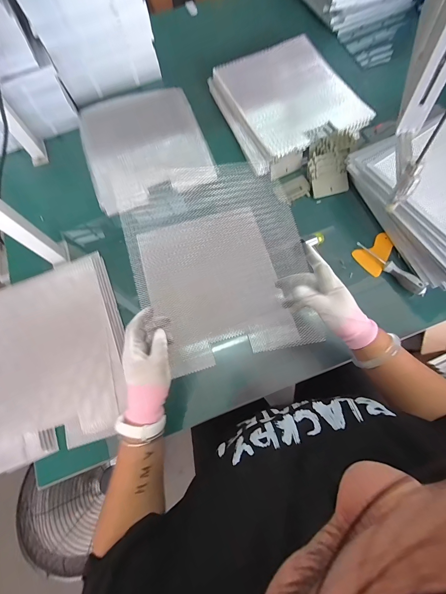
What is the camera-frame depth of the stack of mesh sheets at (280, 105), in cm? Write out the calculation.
Edges: (244, 155), (355, 92)
Physical size across the view ~ 33.1 cm
Size in pixels = sqrt((355 - 244)**2 + (155 - 92)**2) = 128 px
Focal length ~ 260 px
Depth = focal length * physical size / size in pixels = 260 * 33.1 / 128 = 67.2 cm
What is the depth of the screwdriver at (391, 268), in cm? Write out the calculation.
Edges: (357, 245), (426, 291)
Physical size across the view ~ 17.4 cm
Size in pixels = sqrt((426 - 357)**2 + (291 - 245)**2) = 83 px
Depth = focal length * physical size / size in pixels = 260 * 17.4 / 83 = 54.5 cm
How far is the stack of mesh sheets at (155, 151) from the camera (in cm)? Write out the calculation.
Edges: (87, 166), (199, 126)
Physical size across the view ~ 30.0 cm
Size in pixels = sqrt((199 - 87)**2 + (166 - 126)**2) = 119 px
Depth = focal length * physical size / size in pixels = 260 * 30.0 / 119 = 65.5 cm
